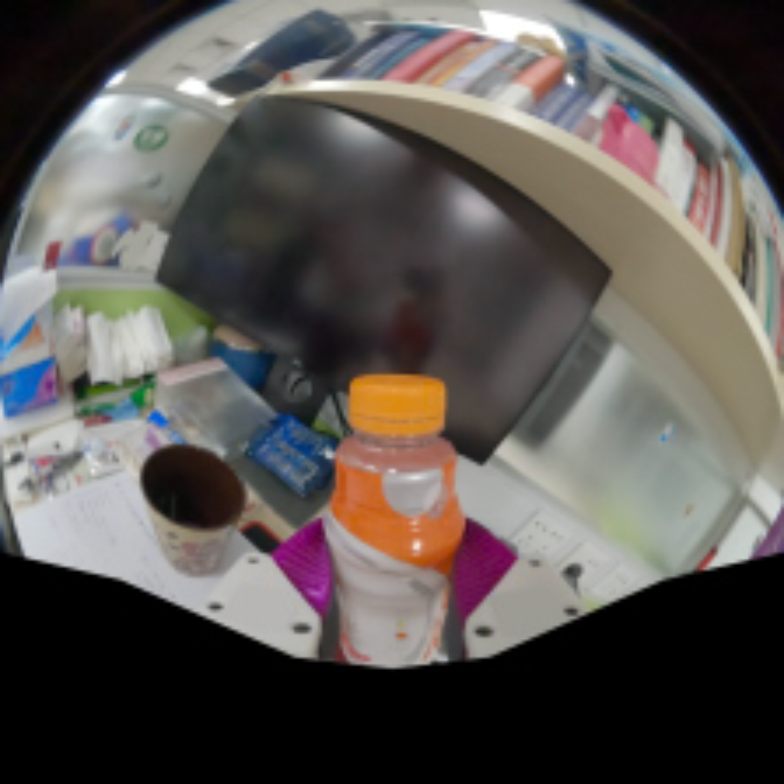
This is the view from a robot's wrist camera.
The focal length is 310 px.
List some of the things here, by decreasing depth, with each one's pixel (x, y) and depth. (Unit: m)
- white power socket: [544, 537], 0.413 m
- blue snack packet: [302, 456], 0.388 m
- white power socket: [589, 558], 0.384 m
- black computer monitor: [344, 243], 0.317 m
- brown paper cup: [194, 502], 0.236 m

